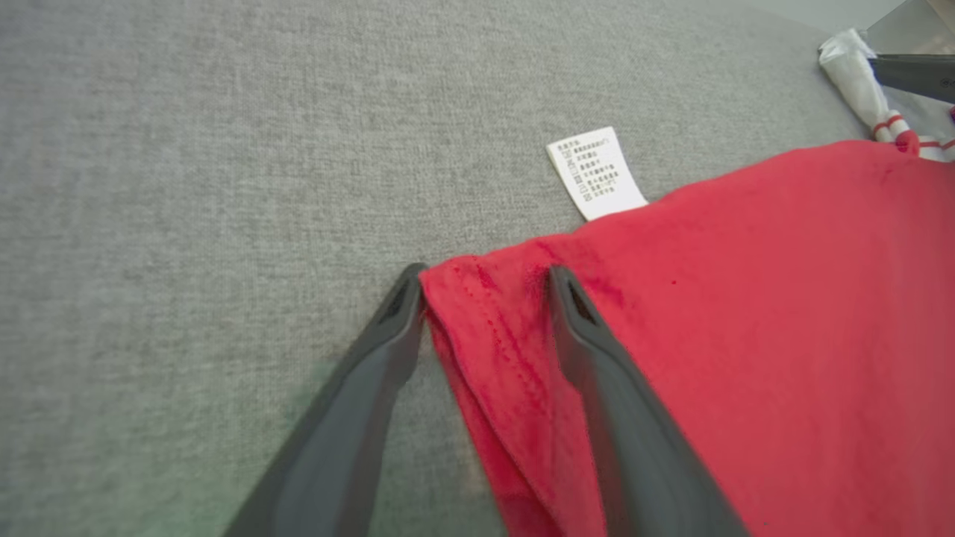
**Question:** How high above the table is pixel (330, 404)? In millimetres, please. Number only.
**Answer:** 16

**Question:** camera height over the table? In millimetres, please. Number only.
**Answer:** 89

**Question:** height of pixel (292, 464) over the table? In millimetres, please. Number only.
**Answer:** 19

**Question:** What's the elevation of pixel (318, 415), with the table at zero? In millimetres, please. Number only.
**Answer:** 17

